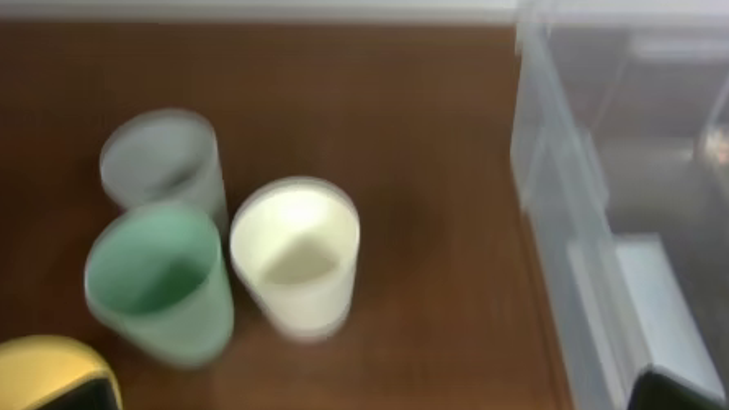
Give me the range from the camera to the spot at pixel [514, 363]. Use metres. Answer in a sentence. By my estimate, the spot at pixel [514, 363] is 0.346 m from the camera.
Next, the distance between the spot at pixel [500, 141] and the spot at pixel [473, 404]. Use metres. Answer in a sentence. The distance of the spot at pixel [500, 141] from the spot at pixel [473, 404] is about 0.235 m.
Using depth, how far is the spot at pixel [228, 146] from the spot at pixel [514, 363] in metres? Answer in a sentence. The Euclidean distance from the spot at pixel [228, 146] to the spot at pixel [514, 363] measures 0.300 m.
Quick one: the spot at pixel [500, 141] nearer the lens than the spot at pixel [473, 404]? Write 1 for yes and 0 for no. 0
camera to the spot at pixel [474, 154] distance pls
Use metres. Answer in a sentence. From the lens, the spot at pixel [474, 154] is about 0.460 m away.
Identify whichever of the spot at pixel [229, 379] and the spot at pixel [203, 95] lies farther from the camera. Answer in a sentence. Of the spot at pixel [229, 379] and the spot at pixel [203, 95], the one farther from the camera is the spot at pixel [203, 95].
How far is the spot at pixel [203, 95] away from the spot at pixel [229, 379] in metres? Answer in a sentence. The estimated distance from the spot at pixel [229, 379] to the spot at pixel [203, 95] is 0.286 m.
From the camera's point of view, is the spot at pixel [228, 146] more than 1 m away? Write 1 for yes and 0 for no. 0
